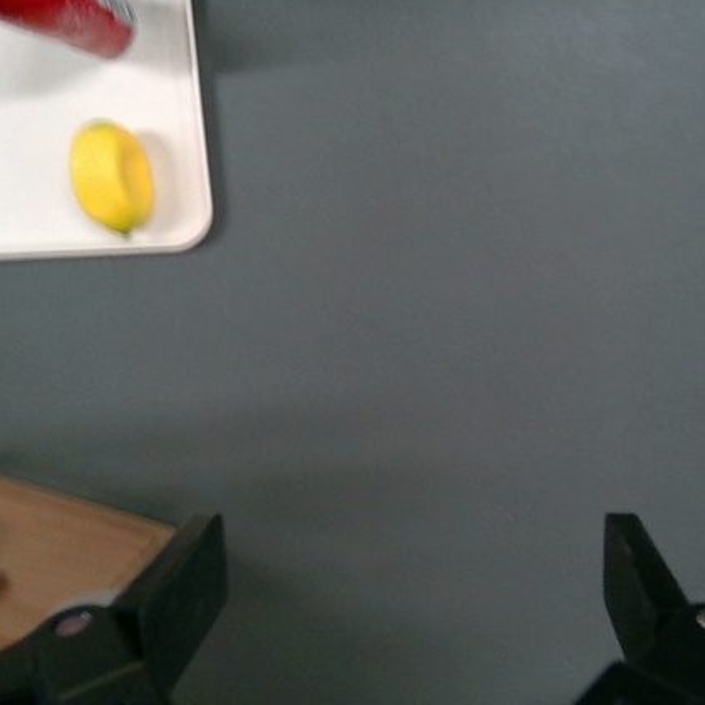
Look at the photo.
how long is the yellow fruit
3.3 in.
